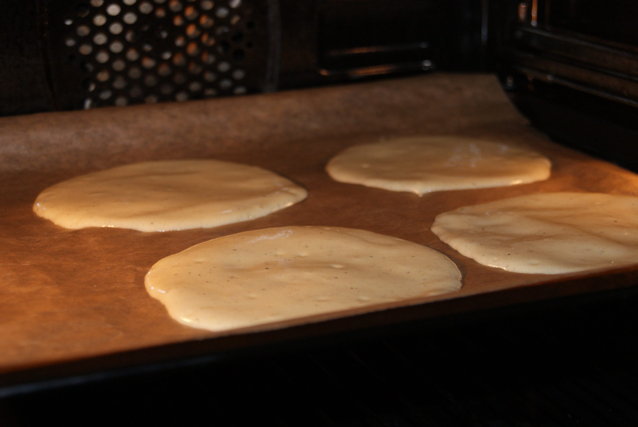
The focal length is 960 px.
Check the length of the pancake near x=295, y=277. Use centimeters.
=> about 13.5 cm
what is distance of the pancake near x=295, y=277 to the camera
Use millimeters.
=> about 418 mm
